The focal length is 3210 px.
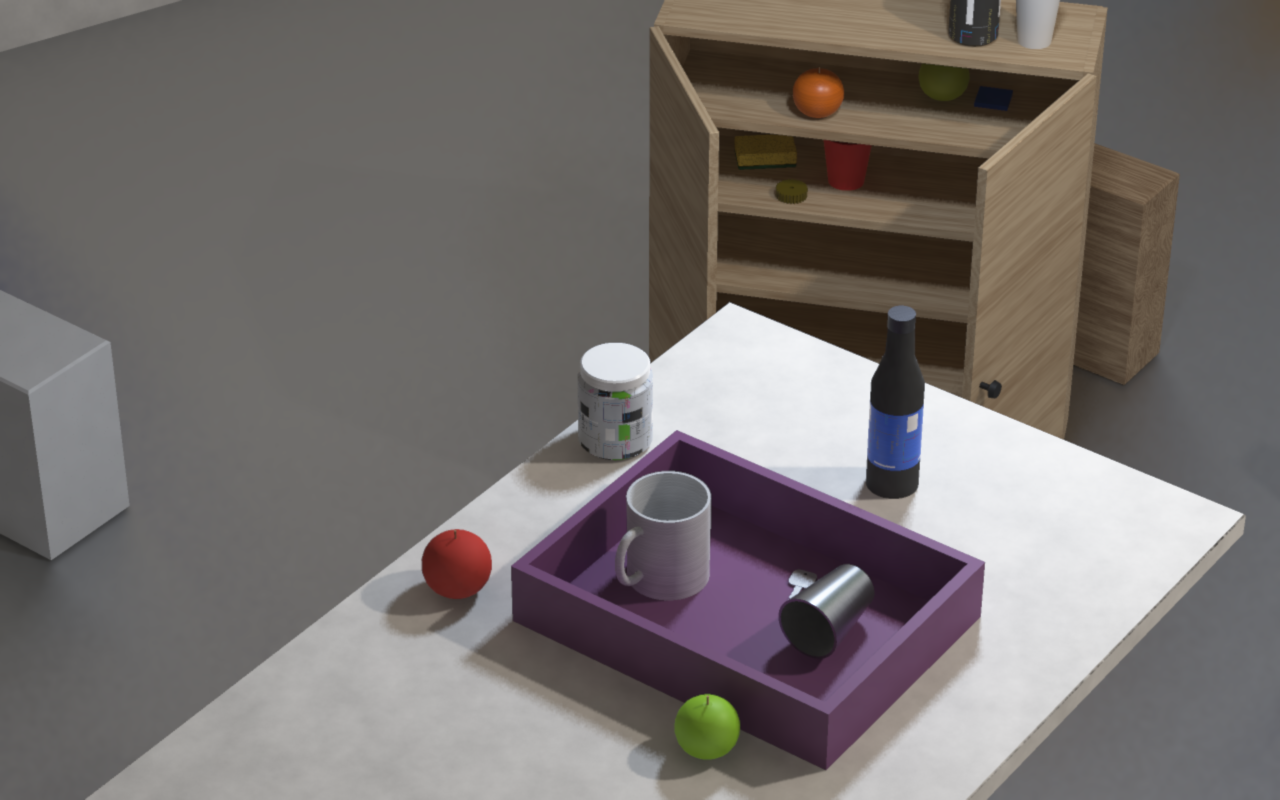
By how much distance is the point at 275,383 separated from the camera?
5321 mm

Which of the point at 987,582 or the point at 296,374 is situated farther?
the point at 296,374

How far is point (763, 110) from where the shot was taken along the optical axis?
4.846 m

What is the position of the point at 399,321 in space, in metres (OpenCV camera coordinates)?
(-0.410, -0.134, 5.469)

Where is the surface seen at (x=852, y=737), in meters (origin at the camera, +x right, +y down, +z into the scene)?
(0.216, 0.342, 3.257)

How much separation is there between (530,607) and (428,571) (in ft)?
0.391

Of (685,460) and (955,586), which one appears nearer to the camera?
(955,586)

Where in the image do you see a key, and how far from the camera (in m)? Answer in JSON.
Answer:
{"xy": [801, 580], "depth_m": 3.468}

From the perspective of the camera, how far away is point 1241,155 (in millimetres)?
5909

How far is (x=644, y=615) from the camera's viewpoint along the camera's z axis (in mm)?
3425

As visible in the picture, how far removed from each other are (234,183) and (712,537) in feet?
8.191

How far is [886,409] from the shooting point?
3.527 meters

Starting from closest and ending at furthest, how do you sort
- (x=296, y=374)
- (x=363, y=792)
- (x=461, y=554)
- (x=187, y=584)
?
1. (x=363, y=792)
2. (x=461, y=554)
3. (x=187, y=584)
4. (x=296, y=374)

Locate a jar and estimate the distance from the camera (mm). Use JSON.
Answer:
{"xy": [615, 401], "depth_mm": 3599}

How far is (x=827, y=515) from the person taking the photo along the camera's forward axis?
136.84 inches

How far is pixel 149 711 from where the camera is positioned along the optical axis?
465.5cm

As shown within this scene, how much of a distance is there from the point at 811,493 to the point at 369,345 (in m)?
2.044

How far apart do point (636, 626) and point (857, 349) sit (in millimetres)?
1873

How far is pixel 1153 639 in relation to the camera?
4.787 meters
